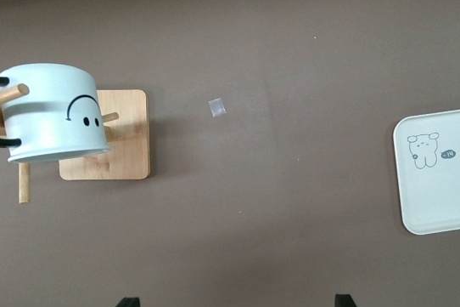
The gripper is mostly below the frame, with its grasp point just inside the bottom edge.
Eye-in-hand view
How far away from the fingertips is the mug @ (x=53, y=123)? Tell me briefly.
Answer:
The mug @ (x=53, y=123) sits 27.3 centimeters from the gripper's fingertips.
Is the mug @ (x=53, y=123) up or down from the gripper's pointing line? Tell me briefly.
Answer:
The gripper should go up.
